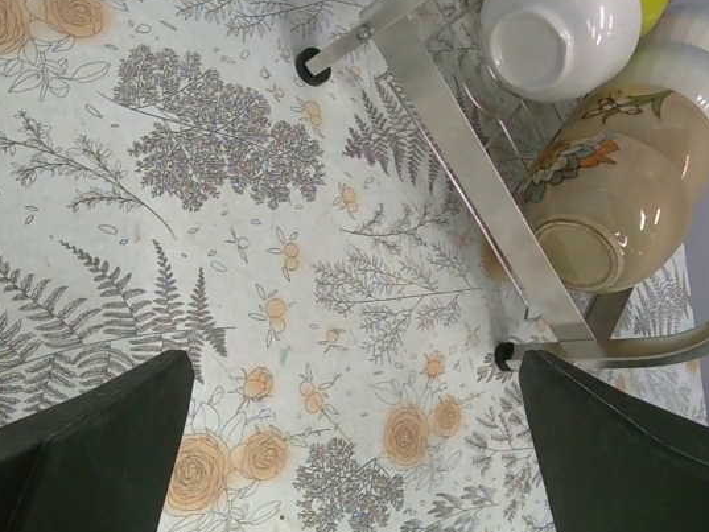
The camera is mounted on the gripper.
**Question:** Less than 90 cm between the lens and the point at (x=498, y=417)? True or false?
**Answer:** True.

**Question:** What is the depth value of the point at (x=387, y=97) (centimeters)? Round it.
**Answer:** 41

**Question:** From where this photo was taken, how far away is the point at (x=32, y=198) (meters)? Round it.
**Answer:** 0.26

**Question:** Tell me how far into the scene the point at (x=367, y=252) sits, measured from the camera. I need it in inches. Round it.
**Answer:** 15

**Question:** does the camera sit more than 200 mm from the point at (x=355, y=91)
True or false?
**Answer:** True.

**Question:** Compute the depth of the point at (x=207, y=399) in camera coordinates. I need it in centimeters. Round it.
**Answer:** 30

